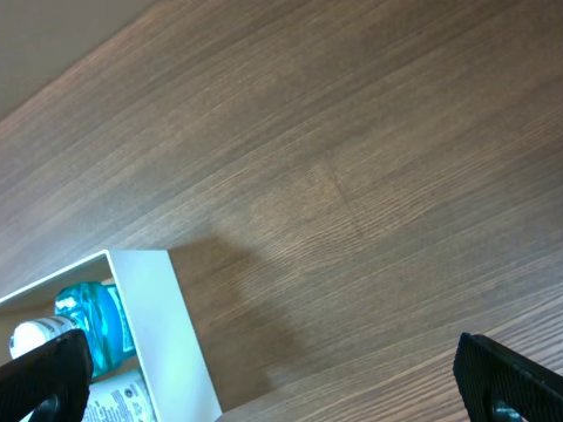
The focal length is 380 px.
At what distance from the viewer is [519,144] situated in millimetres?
356

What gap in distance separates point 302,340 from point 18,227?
0.392 m

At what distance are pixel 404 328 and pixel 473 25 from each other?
1.014 feet

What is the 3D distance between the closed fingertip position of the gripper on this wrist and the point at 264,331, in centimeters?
31.4

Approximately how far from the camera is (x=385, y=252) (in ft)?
1.228

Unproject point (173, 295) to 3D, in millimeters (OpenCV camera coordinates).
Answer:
(-114, 90, 402)

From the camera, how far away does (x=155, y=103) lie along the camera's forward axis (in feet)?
1.502

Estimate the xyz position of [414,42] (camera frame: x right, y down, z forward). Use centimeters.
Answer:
(13.8, -17.4, 39.0)

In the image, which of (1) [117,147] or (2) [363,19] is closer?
(2) [363,19]

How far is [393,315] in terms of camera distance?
1.201ft

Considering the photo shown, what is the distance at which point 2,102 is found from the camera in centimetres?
49.5

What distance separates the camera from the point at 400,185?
378 millimetres

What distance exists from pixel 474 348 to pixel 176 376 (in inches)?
12.53

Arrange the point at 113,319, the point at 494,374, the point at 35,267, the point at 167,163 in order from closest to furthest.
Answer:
the point at 494,374
the point at 113,319
the point at 167,163
the point at 35,267

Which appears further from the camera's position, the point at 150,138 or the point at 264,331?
the point at 150,138

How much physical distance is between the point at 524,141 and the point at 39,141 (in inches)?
22.26

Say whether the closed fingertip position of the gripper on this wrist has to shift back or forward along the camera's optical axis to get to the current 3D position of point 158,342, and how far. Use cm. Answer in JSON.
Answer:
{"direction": "forward", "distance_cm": 24.7}

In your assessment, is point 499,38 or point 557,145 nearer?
point 557,145

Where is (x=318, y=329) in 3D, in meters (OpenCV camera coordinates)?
(0.037, 0.119, 0.382)

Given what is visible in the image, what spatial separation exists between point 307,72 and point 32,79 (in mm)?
357

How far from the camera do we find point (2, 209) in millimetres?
499

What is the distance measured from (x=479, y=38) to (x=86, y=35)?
451 mm

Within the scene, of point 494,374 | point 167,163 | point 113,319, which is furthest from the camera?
point 167,163

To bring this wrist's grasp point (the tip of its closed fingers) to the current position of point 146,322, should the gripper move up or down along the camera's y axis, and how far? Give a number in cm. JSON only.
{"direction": "down", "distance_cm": 6.5}

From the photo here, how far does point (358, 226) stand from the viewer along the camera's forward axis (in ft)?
1.258

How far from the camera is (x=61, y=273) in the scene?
0.346m

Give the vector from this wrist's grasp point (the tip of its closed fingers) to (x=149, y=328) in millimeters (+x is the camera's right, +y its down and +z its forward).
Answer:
(-117, 70, 243)
